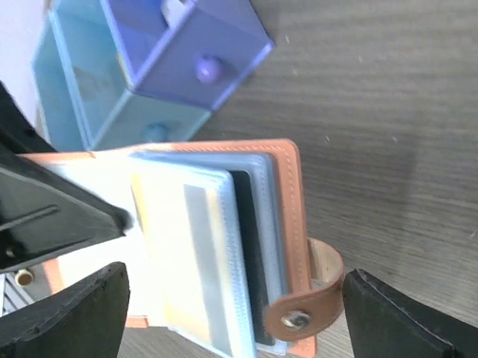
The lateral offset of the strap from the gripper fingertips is 2.4 cm right.
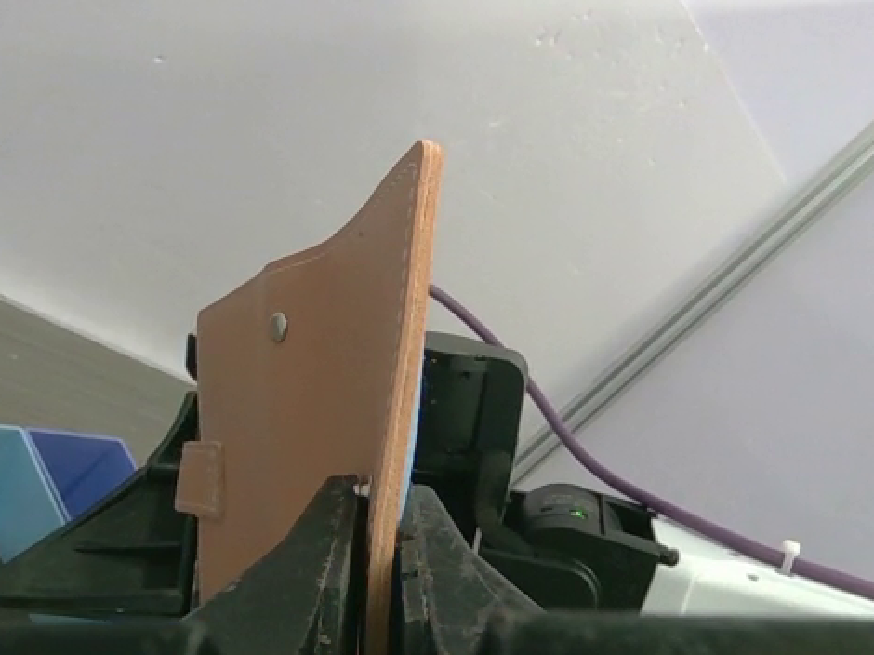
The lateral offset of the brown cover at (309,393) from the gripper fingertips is 1.2 cm left.
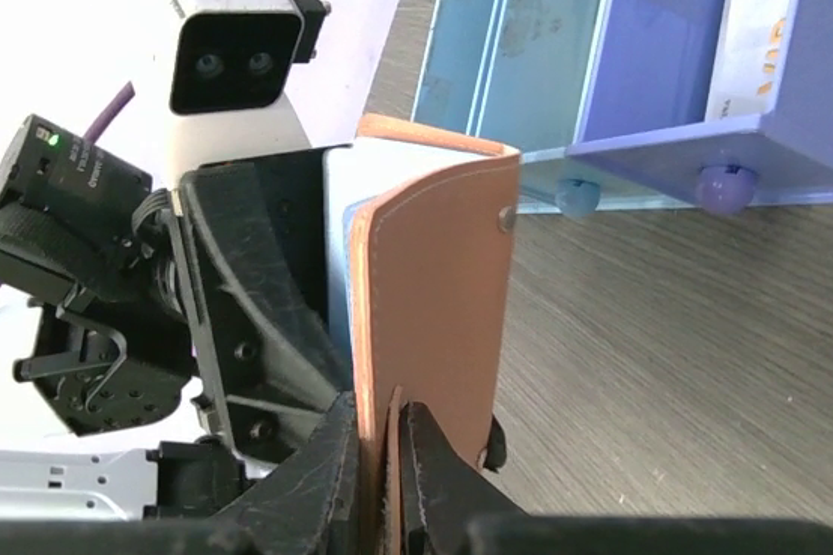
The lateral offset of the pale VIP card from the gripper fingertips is 13.7 cm right.
